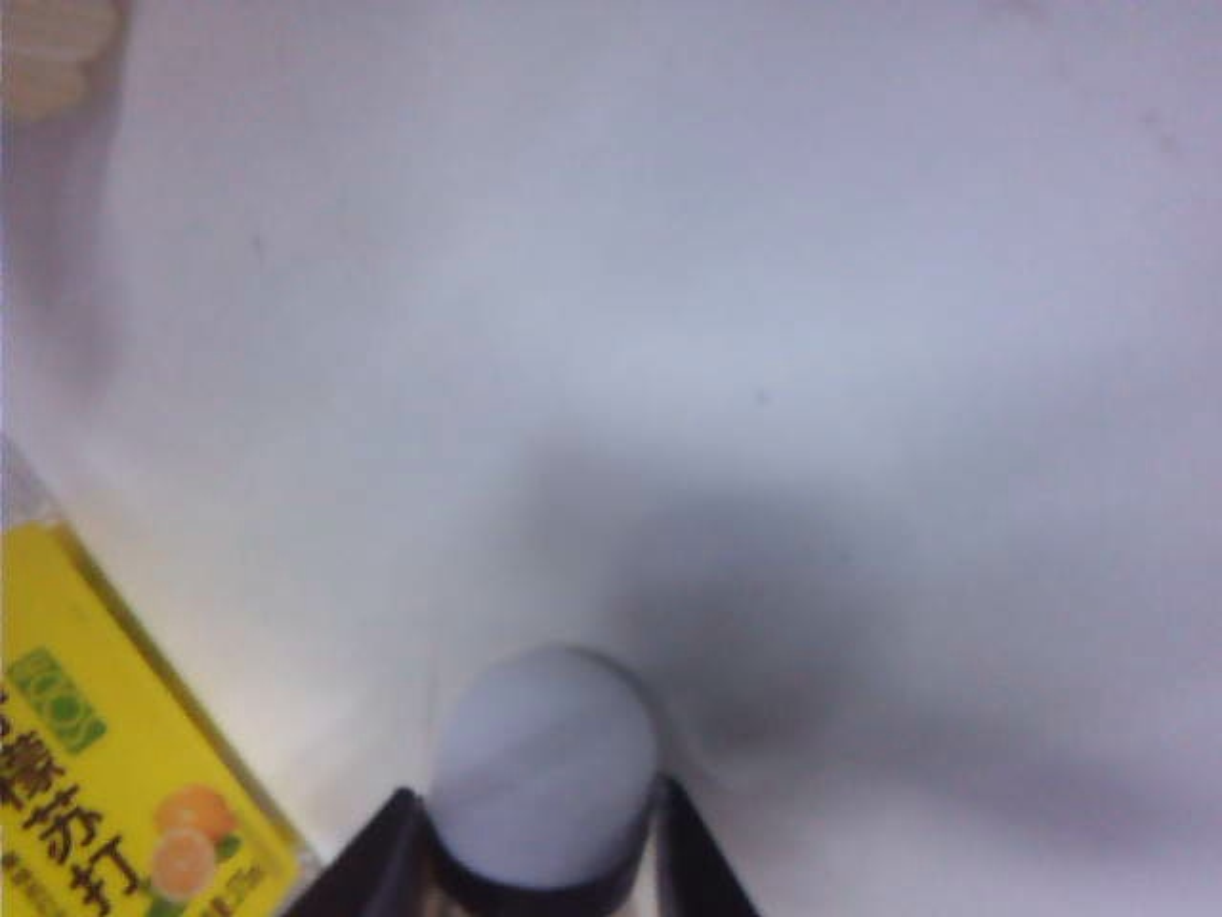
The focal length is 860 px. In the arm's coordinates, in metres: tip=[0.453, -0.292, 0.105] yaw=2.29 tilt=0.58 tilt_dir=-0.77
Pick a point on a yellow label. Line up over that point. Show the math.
Yellow label: pixel (96, 765)
Where the gripper would land: (542, 808)
Error right in the image ≈ -0.087 m
Error up in the image ≈ -0.041 m, after correcting for the viewing angle (in raw pixels, the point is above the landing spot)
Image right, in the arm's axes = (cos(yaw), sin(yaw)) = (cos(2.29), sin(2.29)) = (-0.659, 0.752)
Image up, in the arm's axes = (-sin(yaw), cos(yaw)) = (-0.752, -0.659)
Move = error right · image right + error up · image up = -0.087 · (-0.659, 0.752) + (-0.041) · (-0.752, -0.659) = (0.088, -0.038) m
Goal = tip + move = (0.453, -0.292) + (0.088, -0.038) = (0.541, -0.330) m
Distance to move = √(0.088² + (-0.038)²) = 0.096 m
Lined up to begin with (within 0.02 m)? 0.096 ≥ 0.02, so no
